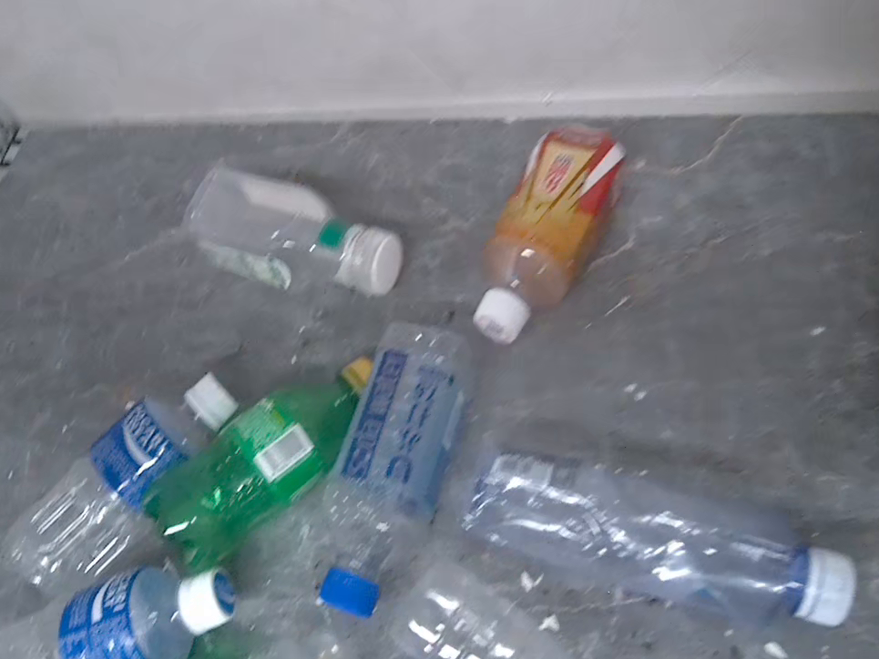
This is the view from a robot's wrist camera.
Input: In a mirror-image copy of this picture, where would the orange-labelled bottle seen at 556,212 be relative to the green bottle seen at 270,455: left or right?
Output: left
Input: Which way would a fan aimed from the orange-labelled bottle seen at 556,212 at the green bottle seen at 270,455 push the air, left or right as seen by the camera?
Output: left
